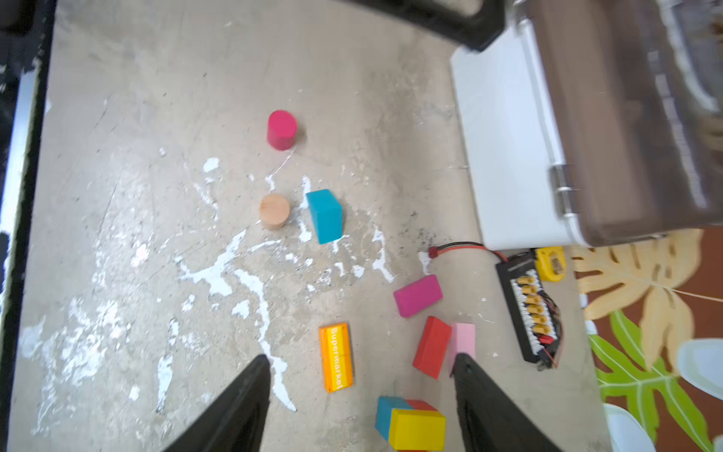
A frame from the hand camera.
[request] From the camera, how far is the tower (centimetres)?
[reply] Roughly 25.0 centimetres.
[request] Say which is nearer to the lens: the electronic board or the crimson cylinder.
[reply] Pretty sure it's the crimson cylinder.
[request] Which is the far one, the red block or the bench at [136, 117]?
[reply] The more distant is the red block.
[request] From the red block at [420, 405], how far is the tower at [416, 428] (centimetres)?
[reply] Approximately 3.6 centimetres.
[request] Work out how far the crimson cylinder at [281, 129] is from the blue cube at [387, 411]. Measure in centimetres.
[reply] They're about 29.7 centimetres apart.
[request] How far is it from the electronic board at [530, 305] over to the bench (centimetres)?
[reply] Somewhere around 53.7 centimetres.
